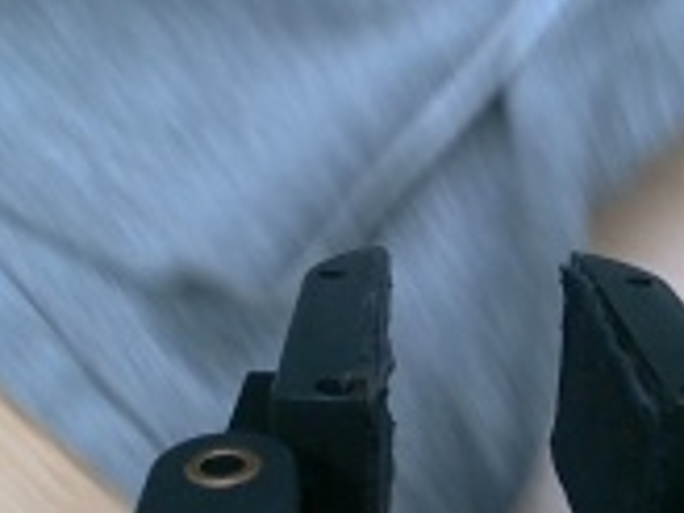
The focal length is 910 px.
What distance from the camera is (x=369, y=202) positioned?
0.149m

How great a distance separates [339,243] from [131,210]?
3.5 cm

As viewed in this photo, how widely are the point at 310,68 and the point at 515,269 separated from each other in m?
0.056

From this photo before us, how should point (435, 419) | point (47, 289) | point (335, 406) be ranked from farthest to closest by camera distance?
1. point (47, 289)
2. point (435, 419)
3. point (335, 406)

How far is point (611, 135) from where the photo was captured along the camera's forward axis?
0.156 metres

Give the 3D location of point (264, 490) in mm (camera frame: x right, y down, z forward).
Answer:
(-6, 18, 70)

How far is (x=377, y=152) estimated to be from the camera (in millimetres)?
154

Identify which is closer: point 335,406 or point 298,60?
point 335,406

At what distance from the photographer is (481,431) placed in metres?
0.123

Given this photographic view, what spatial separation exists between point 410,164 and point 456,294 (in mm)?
26

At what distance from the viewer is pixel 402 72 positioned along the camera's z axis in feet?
0.533

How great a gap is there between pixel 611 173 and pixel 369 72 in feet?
0.152

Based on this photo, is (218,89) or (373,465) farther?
(218,89)

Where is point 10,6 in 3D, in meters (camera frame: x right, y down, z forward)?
(-0.061, -0.046, 0.173)

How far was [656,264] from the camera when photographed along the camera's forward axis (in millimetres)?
148

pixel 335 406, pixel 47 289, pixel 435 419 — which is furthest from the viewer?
pixel 47 289

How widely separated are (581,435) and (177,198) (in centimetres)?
8.4

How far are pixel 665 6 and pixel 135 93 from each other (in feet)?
0.322

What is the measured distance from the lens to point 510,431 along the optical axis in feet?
0.403

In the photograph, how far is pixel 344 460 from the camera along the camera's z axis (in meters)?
0.077

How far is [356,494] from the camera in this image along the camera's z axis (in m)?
0.078

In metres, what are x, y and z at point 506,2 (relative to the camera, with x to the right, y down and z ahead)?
(0.030, -0.046, 0.165)
